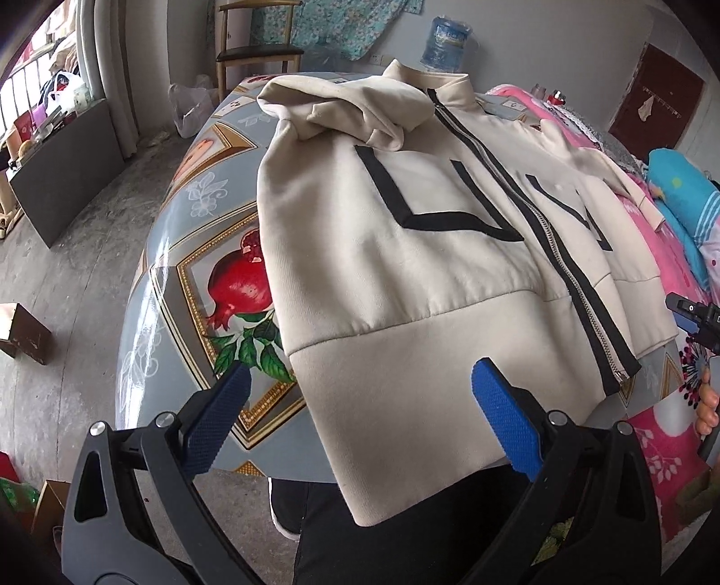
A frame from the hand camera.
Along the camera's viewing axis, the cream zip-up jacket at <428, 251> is 6.6 in out.
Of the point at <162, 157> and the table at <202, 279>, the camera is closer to the table at <202, 279>.
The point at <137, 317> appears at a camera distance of 5.2 in.
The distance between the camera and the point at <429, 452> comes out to 4.4 in.
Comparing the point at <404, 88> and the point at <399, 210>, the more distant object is the point at <404, 88>.
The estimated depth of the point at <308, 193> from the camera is 7.3 in.
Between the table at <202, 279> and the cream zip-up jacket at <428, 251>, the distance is 5.5 in.
